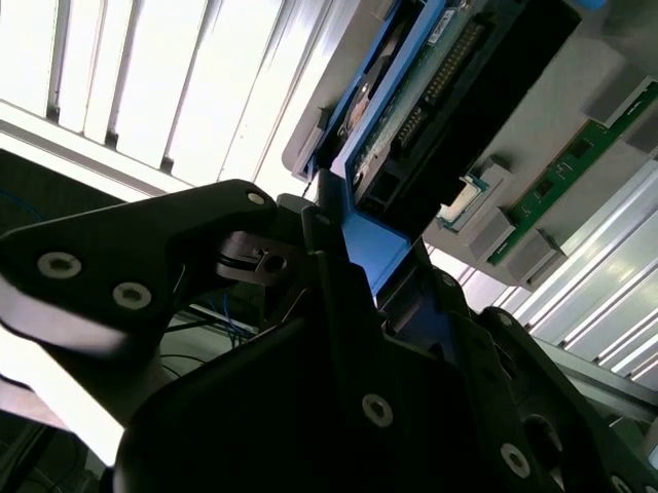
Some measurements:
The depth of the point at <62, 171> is 29.5 centimetres.
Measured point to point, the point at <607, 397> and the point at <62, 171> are 50.9 centimetres apart.
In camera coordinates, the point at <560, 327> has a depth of 34.4 centimetres.
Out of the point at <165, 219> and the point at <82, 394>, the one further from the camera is the point at <165, 219>.
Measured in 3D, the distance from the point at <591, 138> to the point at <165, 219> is 25.5 centimetres.
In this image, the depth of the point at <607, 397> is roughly 38.2 centimetres.
